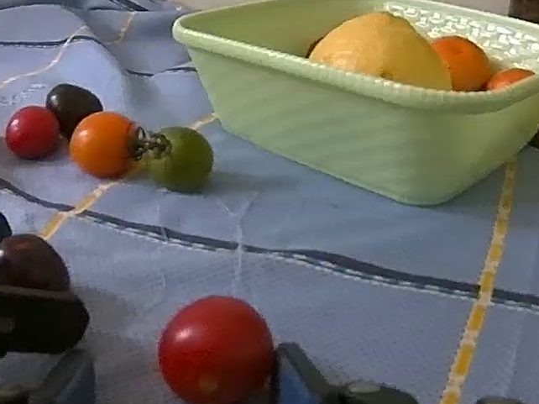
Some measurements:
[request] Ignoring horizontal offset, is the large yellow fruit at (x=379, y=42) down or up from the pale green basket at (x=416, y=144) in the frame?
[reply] up
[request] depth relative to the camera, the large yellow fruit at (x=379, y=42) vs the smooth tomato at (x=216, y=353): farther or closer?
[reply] farther
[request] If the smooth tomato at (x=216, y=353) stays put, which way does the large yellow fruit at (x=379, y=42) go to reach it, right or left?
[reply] left
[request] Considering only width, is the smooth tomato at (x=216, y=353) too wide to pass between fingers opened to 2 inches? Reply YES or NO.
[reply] NO
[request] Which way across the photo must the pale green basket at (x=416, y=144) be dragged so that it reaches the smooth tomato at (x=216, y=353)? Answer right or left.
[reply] left
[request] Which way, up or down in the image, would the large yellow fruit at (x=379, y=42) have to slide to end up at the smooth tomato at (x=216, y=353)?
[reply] down
